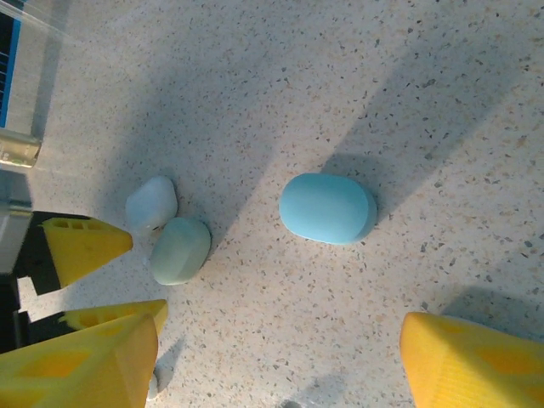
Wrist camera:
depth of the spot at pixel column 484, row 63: 18.0cm
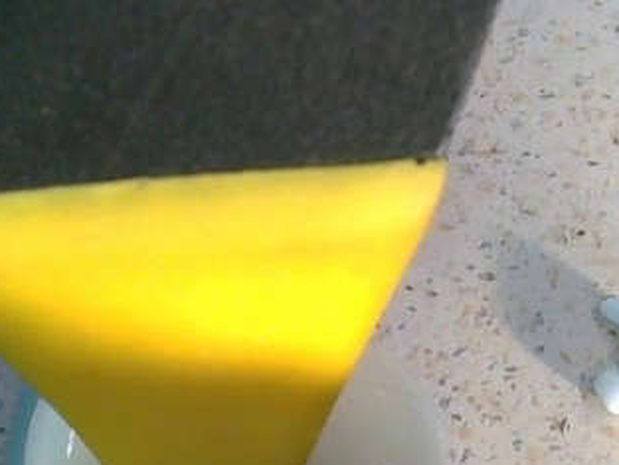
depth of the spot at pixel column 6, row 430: 25.9cm
